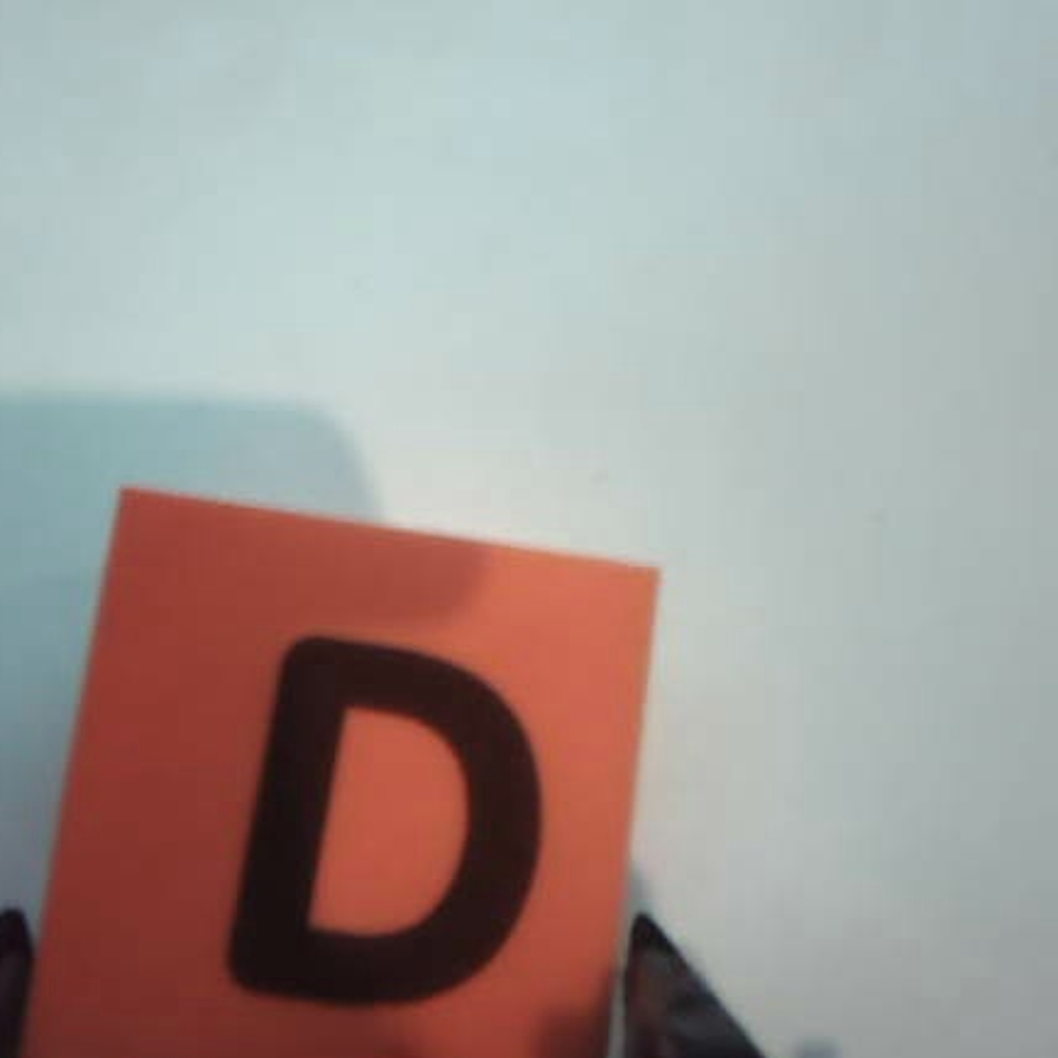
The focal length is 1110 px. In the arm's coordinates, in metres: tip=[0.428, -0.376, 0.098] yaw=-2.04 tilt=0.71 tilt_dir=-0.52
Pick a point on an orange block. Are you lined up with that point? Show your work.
Orange block: at (345, 844)
Going straight down, the gripper lands at: (325, 955)
Offset right in the image ~ 0.002 m
Offset up in the image ~ 0.010 m
Image right, in the arm's axes = (cos(yaw), sin(yaw)) = (cos(-2.04), sin(-2.04)) = (-0.452, -0.892)
Image up, in the arm's axes = (-sin(yaw), cos(yaw)) = (0.892, -0.452)
Move = offset right * image right + offset up * image up = 0.002 * (-0.452, -0.892) + 0.010 * (0.892, -0.452) = (0.008, -0.006) m
Goal = tip + move = (0.428, -0.376) + (0.008, -0.006) = (0.436, -0.382) m
Distance to move = sqrt(0.008**2 + (-0.006)**2) = 0.010 m
Lined up (within 0.02 m)? 0.010 < 0.02, so yes
